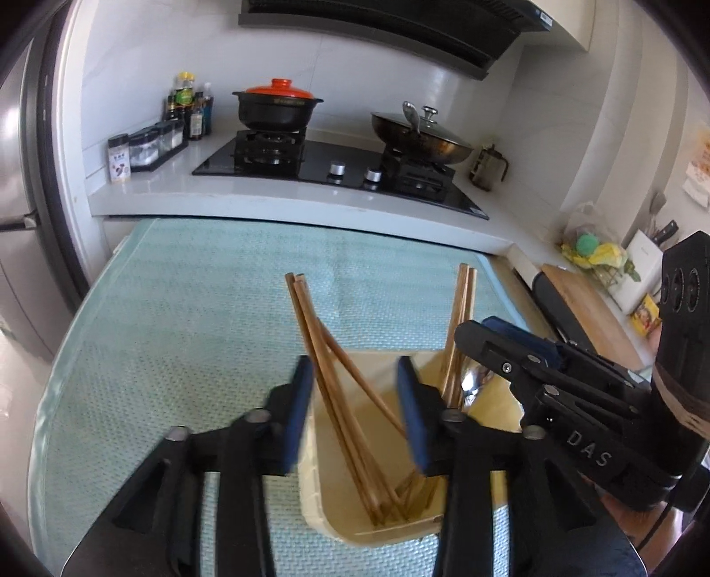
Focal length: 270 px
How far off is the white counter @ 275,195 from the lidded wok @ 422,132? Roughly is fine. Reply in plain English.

About 38 centimeters apart.

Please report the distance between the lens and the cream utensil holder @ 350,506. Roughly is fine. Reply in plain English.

Roughly 19 centimeters.

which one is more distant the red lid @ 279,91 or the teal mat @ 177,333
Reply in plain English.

The red lid, it's more distant.

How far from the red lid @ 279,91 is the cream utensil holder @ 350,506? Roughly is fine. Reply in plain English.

My estimate is 79 centimeters.

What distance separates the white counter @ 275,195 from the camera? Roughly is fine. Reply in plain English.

About 47 centimeters from the camera.

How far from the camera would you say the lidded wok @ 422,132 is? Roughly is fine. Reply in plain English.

56 centimeters, roughly.

